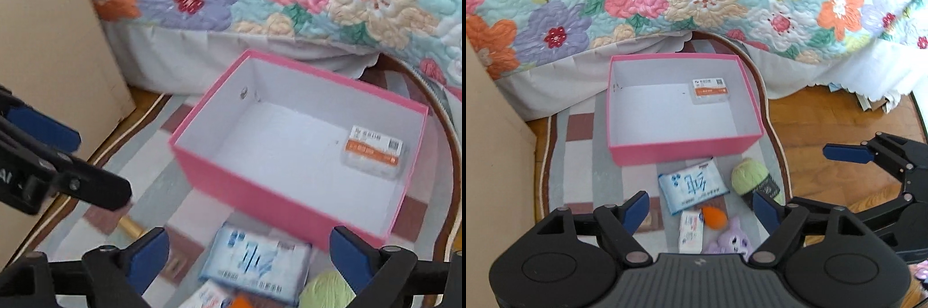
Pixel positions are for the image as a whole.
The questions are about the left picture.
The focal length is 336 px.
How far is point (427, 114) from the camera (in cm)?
38.3
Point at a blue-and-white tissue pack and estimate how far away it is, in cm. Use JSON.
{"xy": [259, 262], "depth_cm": 39.7}
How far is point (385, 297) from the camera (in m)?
0.067
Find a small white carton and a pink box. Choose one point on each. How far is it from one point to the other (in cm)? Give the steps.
Small white carton: at (200, 307), depth ≈ 36.6 cm
Pink box: at (253, 194), depth ≈ 38.5 cm
Gap in the image plane ≈ 14.7 cm
Depth gap = 38.5 - 36.6 = 1.9 cm
Straight-line distance = sqrt(gap in the image plane^2 + depth gap^2) = sqrt(14.7^2 + 1.9^2) = 14.8 cm
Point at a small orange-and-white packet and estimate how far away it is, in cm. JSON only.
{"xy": [375, 153], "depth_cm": 44.9}
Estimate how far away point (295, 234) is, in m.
0.415
